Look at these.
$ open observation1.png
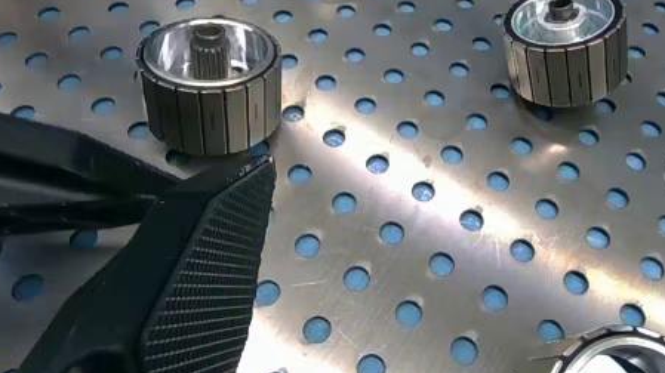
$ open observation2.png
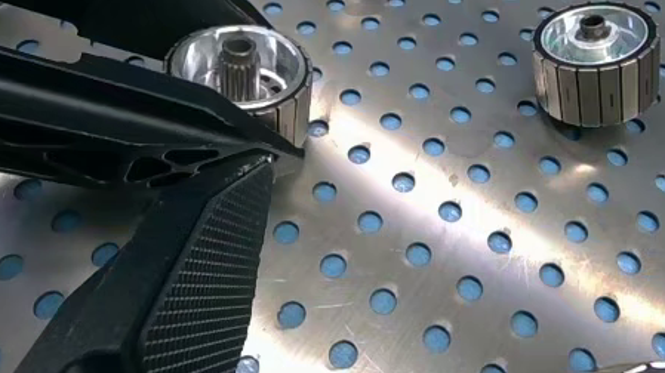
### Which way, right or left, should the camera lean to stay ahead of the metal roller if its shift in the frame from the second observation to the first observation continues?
left

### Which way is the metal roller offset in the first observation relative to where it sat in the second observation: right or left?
left

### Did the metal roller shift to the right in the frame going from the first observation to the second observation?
yes

